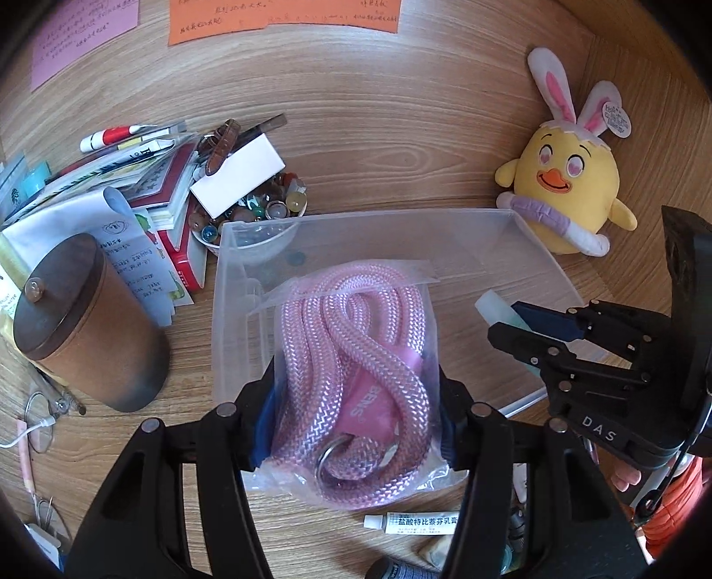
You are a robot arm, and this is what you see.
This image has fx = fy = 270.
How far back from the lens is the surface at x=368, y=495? Roughly 7.4 cm.
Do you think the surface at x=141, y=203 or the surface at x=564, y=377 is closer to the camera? The surface at x=564, y=377.
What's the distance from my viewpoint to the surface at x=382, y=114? Roughly 24.5 cm.
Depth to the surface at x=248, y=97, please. Roughly 19.2 cm.
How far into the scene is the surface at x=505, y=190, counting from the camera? Roughly 36.8 cm.
